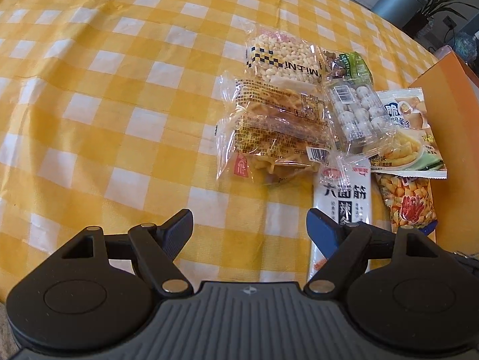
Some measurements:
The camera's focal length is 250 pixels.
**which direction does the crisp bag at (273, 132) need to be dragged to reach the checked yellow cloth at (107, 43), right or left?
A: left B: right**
A

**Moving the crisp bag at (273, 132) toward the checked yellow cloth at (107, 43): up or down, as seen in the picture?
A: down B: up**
B

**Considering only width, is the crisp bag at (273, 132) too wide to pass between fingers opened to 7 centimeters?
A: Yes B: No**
A

